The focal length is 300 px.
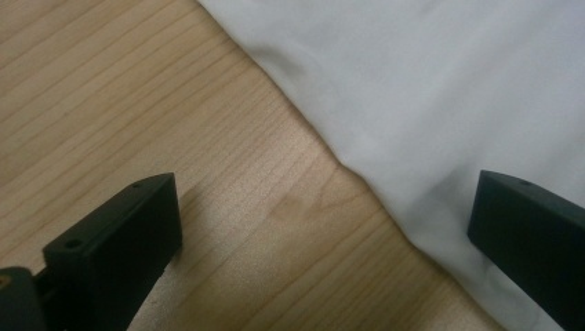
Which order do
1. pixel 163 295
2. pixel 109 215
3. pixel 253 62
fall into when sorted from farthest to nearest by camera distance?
pixel 253 62 → pixel 163 295 → pixel 109 215

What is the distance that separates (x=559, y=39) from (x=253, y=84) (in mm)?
125

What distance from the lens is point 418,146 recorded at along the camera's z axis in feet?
0.349

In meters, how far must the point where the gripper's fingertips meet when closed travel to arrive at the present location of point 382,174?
0.024

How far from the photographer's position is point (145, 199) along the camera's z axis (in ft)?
0.226

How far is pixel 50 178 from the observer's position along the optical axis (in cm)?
10.3

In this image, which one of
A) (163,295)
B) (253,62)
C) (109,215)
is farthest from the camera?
(253,62)

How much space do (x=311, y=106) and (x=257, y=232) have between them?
49 mm

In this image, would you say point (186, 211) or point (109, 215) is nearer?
point (109, 215)

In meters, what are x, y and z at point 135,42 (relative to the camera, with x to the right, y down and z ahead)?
(-0.062, -0.049, 0.118)

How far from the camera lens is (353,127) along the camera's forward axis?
10.8 cm

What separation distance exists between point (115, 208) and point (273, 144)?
0.056 metres

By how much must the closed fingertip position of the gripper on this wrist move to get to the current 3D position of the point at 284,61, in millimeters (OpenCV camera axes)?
(-13, -48, 2)

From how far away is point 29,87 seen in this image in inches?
4.44

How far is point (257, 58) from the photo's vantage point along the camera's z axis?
116 millimetres

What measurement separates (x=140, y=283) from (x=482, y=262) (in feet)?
0.313

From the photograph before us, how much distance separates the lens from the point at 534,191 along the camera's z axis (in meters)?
0.071

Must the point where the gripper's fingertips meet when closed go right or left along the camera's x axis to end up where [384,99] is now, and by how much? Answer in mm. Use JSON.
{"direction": "right", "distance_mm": 24}

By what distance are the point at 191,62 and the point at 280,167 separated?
5.5 centimetres

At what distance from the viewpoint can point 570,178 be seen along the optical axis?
0.106 meters

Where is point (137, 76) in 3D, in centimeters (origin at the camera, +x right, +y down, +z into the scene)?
(-6.0, -3.4, 11.4)

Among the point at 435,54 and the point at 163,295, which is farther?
the point at 435,54

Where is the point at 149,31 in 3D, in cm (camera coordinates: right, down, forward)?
(-5.8, -5.4, 12.0)

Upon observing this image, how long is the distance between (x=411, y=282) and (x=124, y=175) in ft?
0.337

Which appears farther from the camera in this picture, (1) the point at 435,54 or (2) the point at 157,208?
(1) the point at 435,54

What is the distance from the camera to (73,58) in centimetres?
11.6

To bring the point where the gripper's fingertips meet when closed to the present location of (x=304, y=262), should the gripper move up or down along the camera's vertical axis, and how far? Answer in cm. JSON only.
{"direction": "down", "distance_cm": 2.4}
